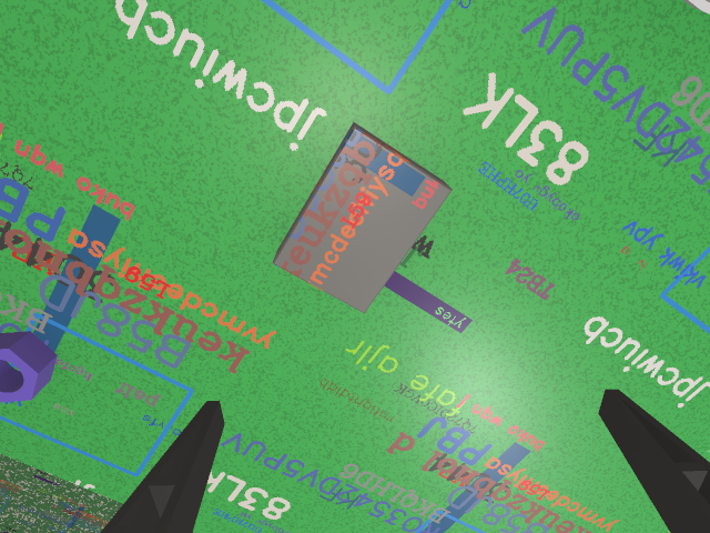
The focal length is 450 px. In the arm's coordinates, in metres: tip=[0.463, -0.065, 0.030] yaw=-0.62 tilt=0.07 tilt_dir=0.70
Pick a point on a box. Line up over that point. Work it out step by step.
Box: pixel (361, 219)
Where the gripper would land: (375, 230)
Gap right in the image ≈ -0.007 m
Gap up in the image ≈ 0.006 m
Image right, in the arm's axes = (cos(yaw), sin(yaw)) = (cos(-0.62), sin(-0.62)) = (0.814, -0.581)
Image up, in the arm's axes = (-sin(yaw), cos(yaw)) = (0.581, 0.814)
Move = gap right × image right + gap up × image up = -0.007 × (0.814, -0.581) + 0.006 × (0.581, 0.814) = (-0.002, 0.009) m
New position = tip + move = (0.463, -0.065) + (-0.002, 0.009) = (0.461, -0.056) m
Distance to move = √((-0.002)² + 0.009²) = 0.009 m
Lined up before the move (within 0.02 m)? 0.009 < 0.02, so yes
